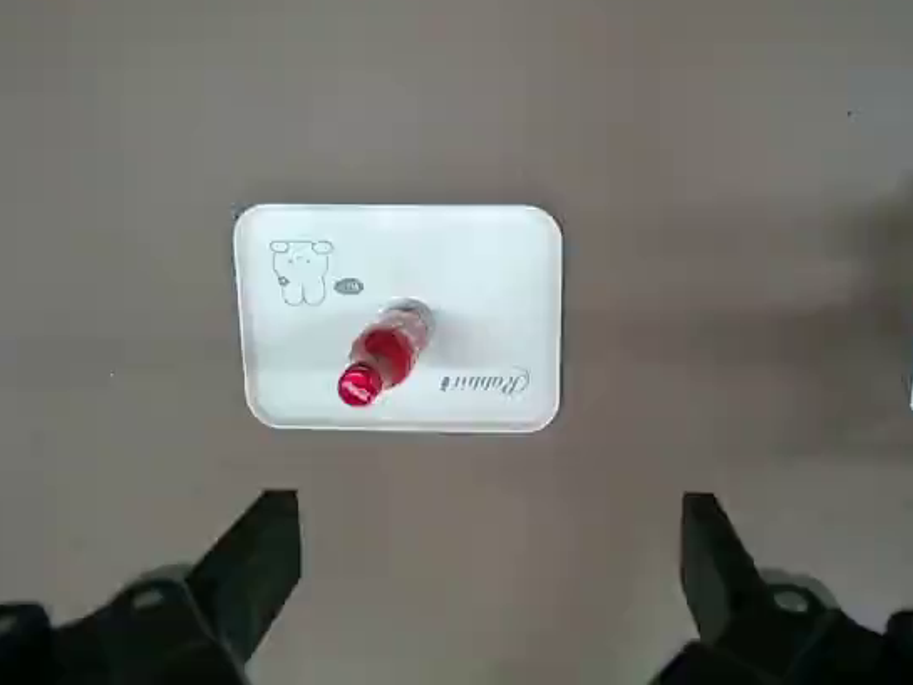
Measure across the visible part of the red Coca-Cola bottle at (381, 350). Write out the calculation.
Real size ≈ 5.0 cm
Endpoints: (363, 332), (406, 375)
Size in the image = √((406 - 363)² + (375 - 332)²) = 61 px
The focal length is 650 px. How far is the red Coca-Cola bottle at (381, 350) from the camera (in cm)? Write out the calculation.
Distance from the camera = focal length · real size / size in the image = 650 · 5.0 / 61 = 53.3 cm
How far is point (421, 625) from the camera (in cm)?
68.8
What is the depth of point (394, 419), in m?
0.643
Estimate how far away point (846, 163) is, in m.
0.591
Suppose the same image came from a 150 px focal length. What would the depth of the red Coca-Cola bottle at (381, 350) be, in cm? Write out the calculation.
Distance from the camera = focal length · real size / size in the image = 150 · 5.0 / 61 = 12.3 cm
